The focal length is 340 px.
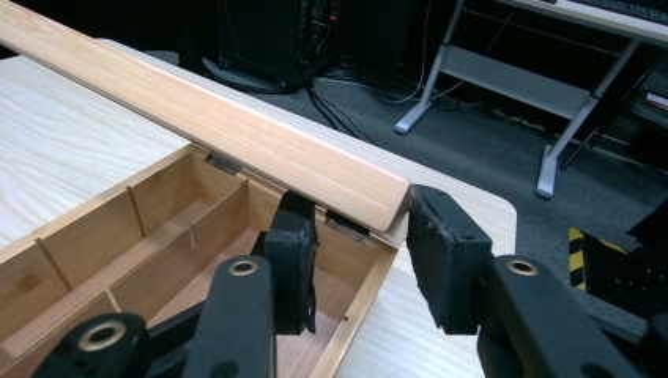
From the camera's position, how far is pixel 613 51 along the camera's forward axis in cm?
150.5

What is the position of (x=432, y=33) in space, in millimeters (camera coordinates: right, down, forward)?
(582, -910, 2004)

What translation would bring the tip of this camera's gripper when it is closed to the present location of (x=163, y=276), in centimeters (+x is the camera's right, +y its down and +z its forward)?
(-14.1, 6.2, 15.2)

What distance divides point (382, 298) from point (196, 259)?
0.580 ft

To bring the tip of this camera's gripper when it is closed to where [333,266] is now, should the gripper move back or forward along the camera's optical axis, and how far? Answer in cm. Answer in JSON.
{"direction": "forward", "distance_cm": 21.2}

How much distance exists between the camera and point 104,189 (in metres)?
0.37

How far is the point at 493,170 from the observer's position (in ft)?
5.61

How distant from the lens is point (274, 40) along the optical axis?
5.571 feet

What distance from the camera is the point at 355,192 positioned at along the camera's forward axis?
88 mm

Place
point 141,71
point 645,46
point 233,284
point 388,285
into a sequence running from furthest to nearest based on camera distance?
point 645,46
point 388,285
point 141,71
point 233,284

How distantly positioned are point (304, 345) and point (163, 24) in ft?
5.64

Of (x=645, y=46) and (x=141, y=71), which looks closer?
(x=141, y=71)

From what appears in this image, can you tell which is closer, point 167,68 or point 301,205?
point 301,205

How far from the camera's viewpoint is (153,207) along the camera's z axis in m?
0.32

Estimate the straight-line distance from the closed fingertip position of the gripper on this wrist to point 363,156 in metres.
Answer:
0.40

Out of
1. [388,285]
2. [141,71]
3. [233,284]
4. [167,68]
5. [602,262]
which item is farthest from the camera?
[602,262]

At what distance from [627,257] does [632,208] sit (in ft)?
1.90

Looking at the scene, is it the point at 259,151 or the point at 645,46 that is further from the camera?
the point at 645,46

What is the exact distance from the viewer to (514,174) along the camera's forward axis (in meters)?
1.73

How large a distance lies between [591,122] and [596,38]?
643 millimetres

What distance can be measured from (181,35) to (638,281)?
206.9 cm

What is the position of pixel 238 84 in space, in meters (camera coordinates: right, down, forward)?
(-0.514, -0.566, 1.855)

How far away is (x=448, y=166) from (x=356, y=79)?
91.3cm

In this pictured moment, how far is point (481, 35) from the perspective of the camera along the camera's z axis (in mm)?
1739

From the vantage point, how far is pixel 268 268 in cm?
6.8

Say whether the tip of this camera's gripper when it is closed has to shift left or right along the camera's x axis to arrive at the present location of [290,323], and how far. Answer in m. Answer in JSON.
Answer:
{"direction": "left", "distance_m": 0.018}

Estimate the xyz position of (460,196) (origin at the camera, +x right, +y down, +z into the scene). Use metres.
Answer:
(0.178, 0.010, 0.477)
